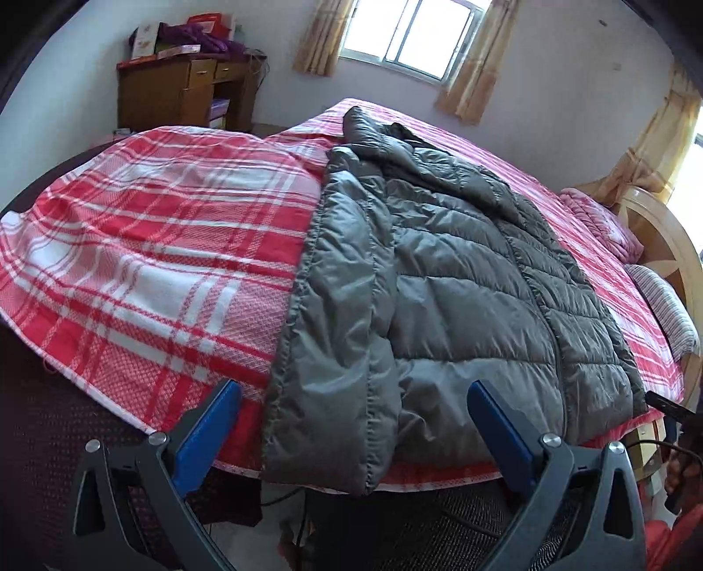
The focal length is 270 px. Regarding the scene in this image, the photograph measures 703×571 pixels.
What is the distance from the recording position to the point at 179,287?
13.0cm

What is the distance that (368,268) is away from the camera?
0.177m

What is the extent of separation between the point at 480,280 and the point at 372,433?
0.576ft

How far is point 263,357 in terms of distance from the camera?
0.120 metres

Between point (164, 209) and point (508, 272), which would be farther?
point (508, 272)

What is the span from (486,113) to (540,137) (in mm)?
587

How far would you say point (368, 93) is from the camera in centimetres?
173.0

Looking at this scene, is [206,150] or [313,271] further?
[206,150]

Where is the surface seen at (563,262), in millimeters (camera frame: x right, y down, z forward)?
(350, -67, 350)

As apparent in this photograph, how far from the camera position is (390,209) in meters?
0.262

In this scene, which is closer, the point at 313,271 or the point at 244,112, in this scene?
the point at 313,271

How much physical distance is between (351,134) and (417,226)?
212 millimetres

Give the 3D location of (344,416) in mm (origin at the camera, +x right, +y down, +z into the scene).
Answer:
(-4, 50, 111)

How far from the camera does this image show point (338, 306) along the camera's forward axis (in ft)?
0.478

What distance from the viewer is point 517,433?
0.222 ft

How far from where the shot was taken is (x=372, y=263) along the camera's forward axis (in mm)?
184

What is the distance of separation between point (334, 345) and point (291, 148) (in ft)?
1.070
